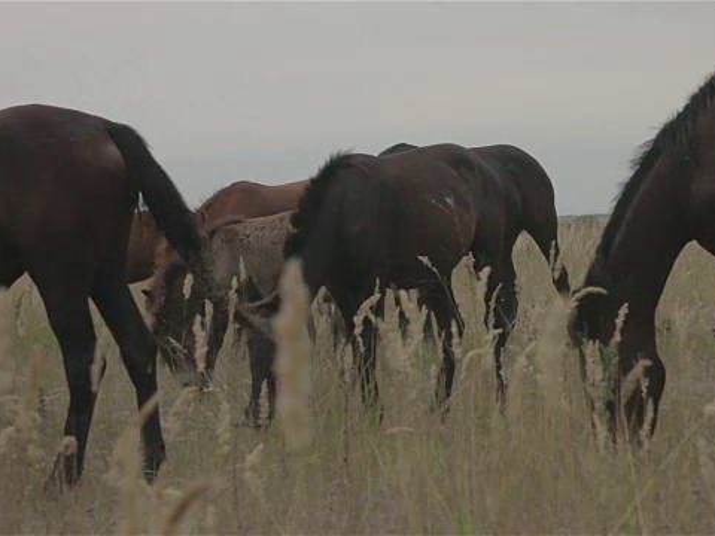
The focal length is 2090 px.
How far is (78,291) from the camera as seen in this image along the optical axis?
9.77 metres

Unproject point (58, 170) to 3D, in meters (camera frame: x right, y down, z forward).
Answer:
(-1.39, -0.45, 9.73)

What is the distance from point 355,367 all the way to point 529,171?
9.23 metres

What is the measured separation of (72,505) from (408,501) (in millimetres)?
1805

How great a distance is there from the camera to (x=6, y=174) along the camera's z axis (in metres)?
9.75

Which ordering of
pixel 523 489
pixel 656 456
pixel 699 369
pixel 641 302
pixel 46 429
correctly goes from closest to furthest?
pixel 523 489 < pixel 656 456 < pixel 641 302 < pixel 46 429 < pixel 699 369

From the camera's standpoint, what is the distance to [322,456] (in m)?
9.25

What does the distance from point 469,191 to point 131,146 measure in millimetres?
6265

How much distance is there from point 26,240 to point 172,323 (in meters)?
5.80

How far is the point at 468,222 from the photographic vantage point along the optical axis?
608 inches

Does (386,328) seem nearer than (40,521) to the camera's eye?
Yes

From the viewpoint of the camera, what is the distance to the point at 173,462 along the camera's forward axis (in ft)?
32.6

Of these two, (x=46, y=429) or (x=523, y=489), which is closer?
(x=523, y=489)

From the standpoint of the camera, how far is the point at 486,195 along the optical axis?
1663 cm

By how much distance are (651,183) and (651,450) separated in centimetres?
251

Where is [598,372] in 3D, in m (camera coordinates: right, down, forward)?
(0.72, 0.31, 6.21)

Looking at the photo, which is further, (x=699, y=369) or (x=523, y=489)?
(x=699, y=369)

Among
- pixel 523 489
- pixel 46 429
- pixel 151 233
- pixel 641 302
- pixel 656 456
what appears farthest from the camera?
pixel 151 233

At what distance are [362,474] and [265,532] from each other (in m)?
1.69

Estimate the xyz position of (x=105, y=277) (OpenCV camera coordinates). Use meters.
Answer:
(-1.25, 0.05, 10.32)

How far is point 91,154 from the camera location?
9873 millimetres

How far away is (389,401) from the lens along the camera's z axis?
11.8m

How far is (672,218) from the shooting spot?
993 centimetres
